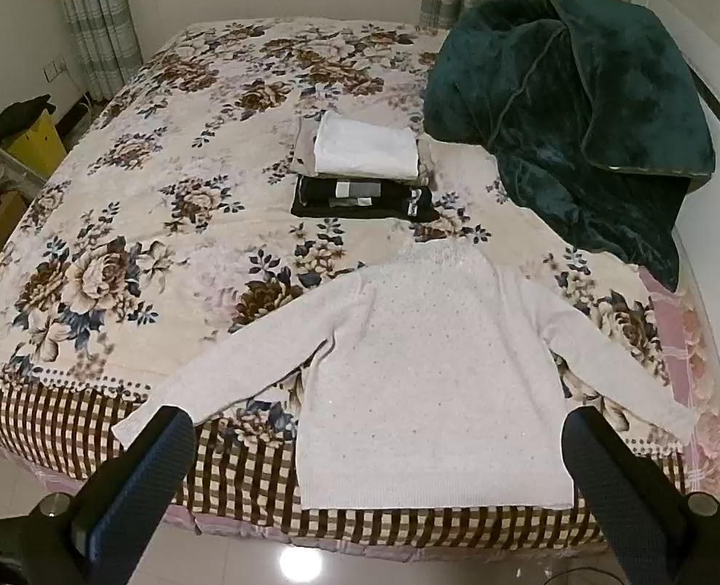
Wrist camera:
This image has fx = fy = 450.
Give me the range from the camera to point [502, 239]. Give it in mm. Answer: 1009 mm
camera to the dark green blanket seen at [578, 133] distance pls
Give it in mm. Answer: 1053 mm
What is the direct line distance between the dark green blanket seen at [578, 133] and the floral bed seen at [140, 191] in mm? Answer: 1186 mm
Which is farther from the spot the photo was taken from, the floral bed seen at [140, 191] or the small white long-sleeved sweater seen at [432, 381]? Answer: The floral bed
